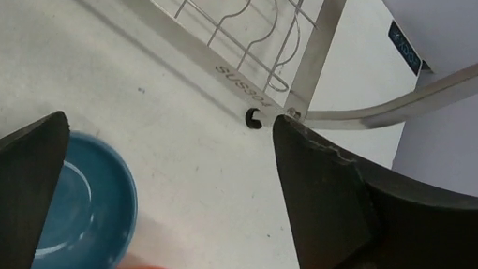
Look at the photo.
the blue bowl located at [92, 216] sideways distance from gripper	left by 68 mm
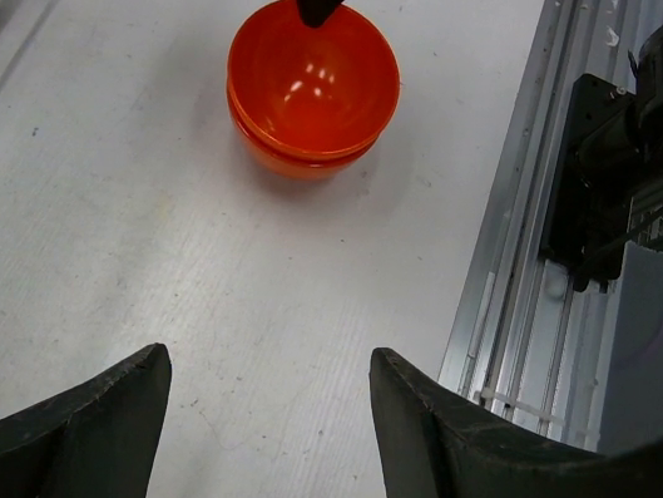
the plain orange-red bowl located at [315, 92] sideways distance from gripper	right by 26 mm
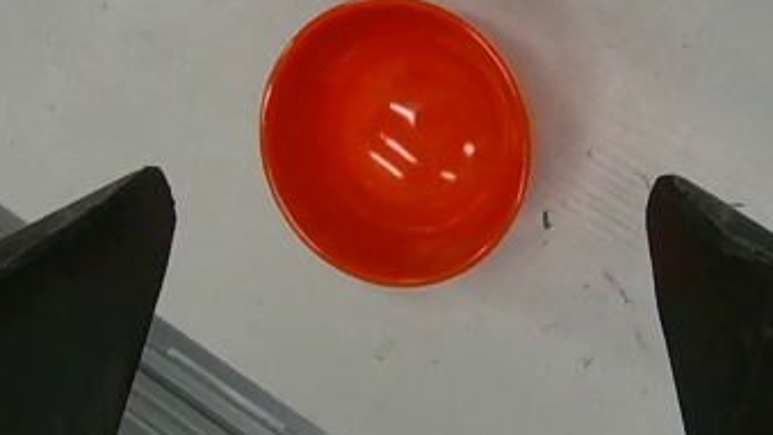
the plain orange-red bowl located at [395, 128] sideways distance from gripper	left by 15 mm
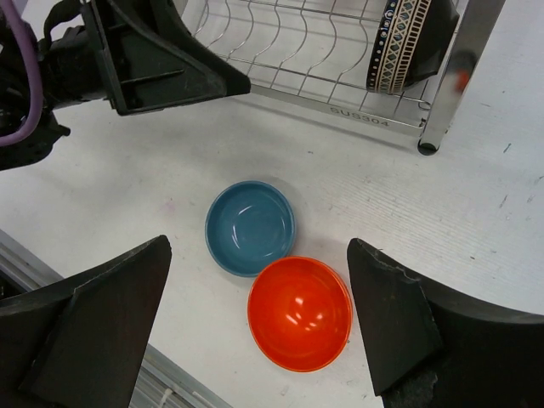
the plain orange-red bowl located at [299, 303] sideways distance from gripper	right by 35 mm
